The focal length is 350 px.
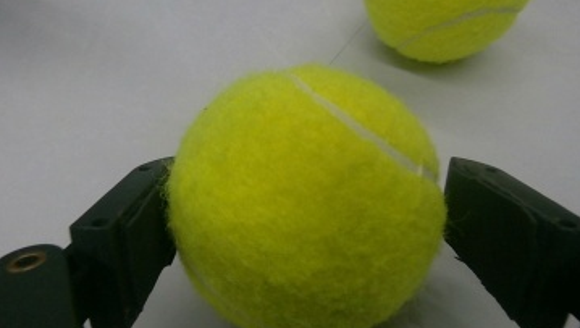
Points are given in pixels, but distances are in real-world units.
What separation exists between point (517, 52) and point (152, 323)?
0.197 metres

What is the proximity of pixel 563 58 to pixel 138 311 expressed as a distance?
205mm

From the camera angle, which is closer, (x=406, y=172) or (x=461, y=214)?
(x=406, y=172)

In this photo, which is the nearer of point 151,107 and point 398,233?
point 398,233

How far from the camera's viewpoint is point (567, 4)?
195mm

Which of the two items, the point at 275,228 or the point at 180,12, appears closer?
the point at 275,228

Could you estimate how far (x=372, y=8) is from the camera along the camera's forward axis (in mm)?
149

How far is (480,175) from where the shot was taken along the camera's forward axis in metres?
0.083

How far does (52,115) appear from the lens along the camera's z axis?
15.9 centimetres

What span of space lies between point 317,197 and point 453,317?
0.075m

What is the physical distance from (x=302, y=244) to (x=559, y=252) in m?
0.046

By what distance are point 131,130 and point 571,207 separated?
17.3 centimetres

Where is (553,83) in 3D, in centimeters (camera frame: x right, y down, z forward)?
(11.9, -3.7, 16.0)

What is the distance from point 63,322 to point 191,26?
179 mm

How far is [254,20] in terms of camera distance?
0.644 feet

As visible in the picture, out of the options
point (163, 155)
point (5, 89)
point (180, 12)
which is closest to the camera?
point (163, 155)

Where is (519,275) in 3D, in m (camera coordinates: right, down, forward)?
(0.045, 0.022, 0.069)

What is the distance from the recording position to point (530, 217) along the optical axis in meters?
0.067

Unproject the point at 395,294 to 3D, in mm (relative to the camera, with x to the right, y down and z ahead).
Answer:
(20, 25, 67)

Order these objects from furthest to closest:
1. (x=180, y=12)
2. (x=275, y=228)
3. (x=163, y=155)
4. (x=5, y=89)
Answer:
(x=180, y=12)
(x=5, y=89)
(x=163, y=155)
(x=275, y=228)

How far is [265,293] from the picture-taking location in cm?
6.3

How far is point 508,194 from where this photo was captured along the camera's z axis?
0.073 metres

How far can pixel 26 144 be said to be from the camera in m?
0.150
